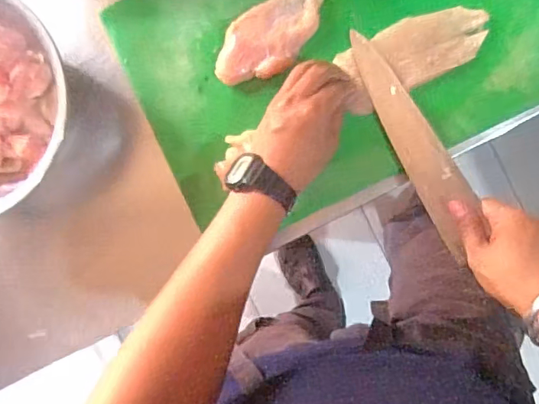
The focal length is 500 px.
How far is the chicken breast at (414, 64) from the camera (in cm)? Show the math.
Edge pixels: (353, 83), (488, 13)
Real size ≈ 15.7 cm
Size in the image = √((488 - 353)² + (83 - 13)²) = 152 px
Depth = focal length × real size / size in the image = 500 × 15.7 / 152 = 51.6 cm
